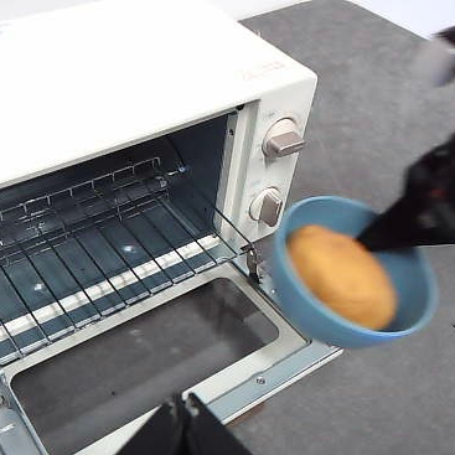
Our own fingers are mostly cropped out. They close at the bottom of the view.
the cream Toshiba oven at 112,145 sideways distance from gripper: 0.05 m to the left
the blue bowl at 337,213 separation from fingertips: 0.38 m
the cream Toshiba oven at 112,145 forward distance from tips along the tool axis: 0.30 m
